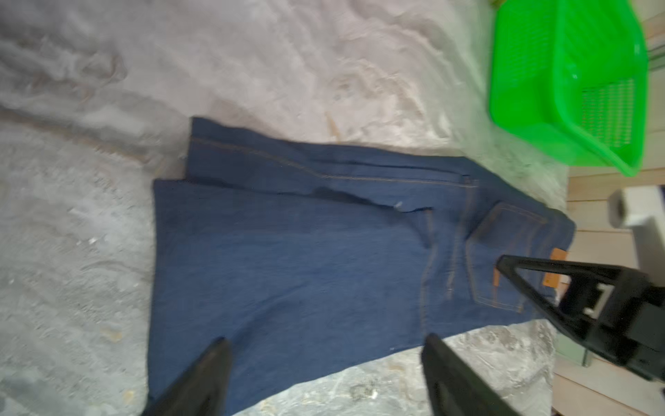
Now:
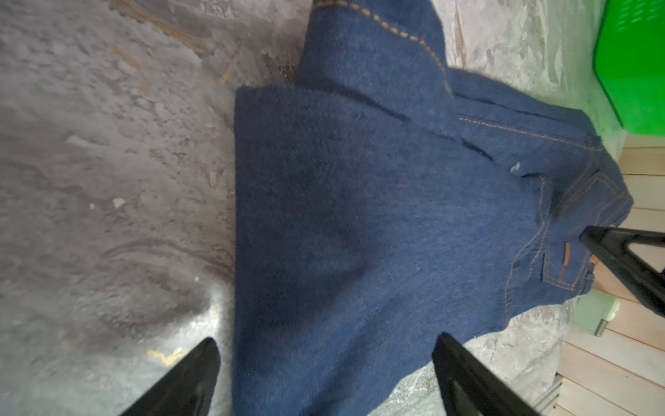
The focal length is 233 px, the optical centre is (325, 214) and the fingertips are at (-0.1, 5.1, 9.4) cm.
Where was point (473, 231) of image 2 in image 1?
[348, 253]
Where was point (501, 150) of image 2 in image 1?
[376, 193]
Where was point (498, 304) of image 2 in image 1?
[415, 320]
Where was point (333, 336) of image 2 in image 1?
[211, 320]
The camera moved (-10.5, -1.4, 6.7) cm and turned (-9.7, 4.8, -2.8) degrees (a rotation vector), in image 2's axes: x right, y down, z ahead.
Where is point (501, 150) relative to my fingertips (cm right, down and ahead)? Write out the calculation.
Match in image 1: (376, 193)
Lens distortion: small
With the camera's turn undone = (376, 193) rotated by (9.7, -4.8, 2.8) degrees = (359, 155)
Shift in x = 359 − 501 = -142 px
Pixels from centre = 359 − 325 = 34 px
Depth = (focal length × move right − pixels from centre × move ahead) / shift = (233 × (-10.5) − 34 × 6.7) / (-142) = (-2446.5 − 227.8) / (-142) = -2674.3 / (-142) = 18.8 cm
Right of the camera ≈ 14.2 cm
Down from the camera ≈ -4.9 cm
From the fingertips = (right, down, depth) − fingertips = (14.2, -4.9, 18.8) − (-0.1, 5.1, 9.4) = (14.3, -10.0, 9.4) cm
Between the fingers? no
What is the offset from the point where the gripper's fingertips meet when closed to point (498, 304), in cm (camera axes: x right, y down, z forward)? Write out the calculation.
Match in image 1: (415, 320)
Lens distortion: small
With the camera's turn undone = (415, 320) rotated by (9.7, -4.8, 2.8) degrees = (385, 277)
Shift in x = 385 − 498 = -113 px
Pixels from centre = 385 − 325 = 60 px
Depth = (focal length × move right − pixels from centre × move ahead) / shift = (233 × (-10.5) − 60 × 6.7) / (-113) = (-2446.5 − 402) / (-113) = -2848.5 / (-113) = 25.2 cm
Right of the camera ≈ 18.8 cm
Down from the camera ≈ 9.1 cm
From the fingertips = (right, down, depth) − fingertips = (18.8, 9.1, 25.2) − (-0.1, 5.1, 9.4) = (18.9, 4.0, 15.8) cm
Between the fingers? no
